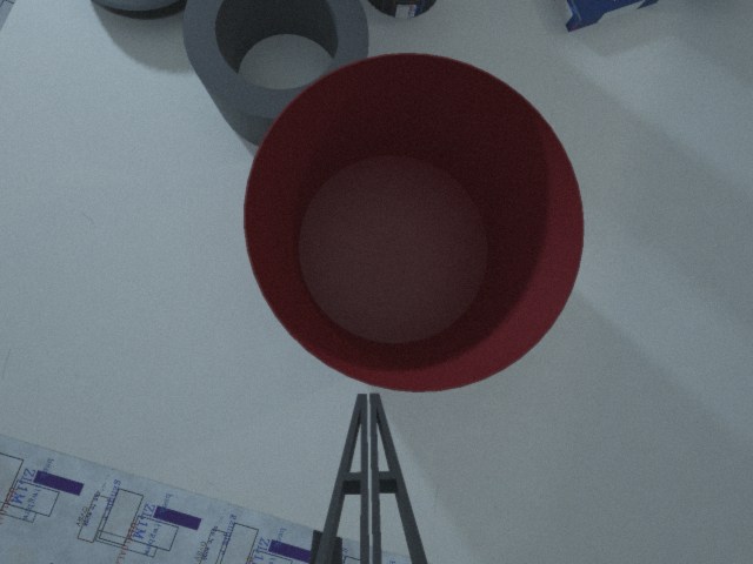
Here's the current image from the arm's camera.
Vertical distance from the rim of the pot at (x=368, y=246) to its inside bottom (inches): 3.4
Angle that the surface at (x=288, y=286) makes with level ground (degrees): 80
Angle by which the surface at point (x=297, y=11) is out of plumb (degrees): 0
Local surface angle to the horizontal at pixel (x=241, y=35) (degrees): 90
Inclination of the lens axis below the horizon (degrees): 83
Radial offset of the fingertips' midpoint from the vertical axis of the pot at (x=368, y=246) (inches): 3.2
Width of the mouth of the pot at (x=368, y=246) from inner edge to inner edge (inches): 6.7
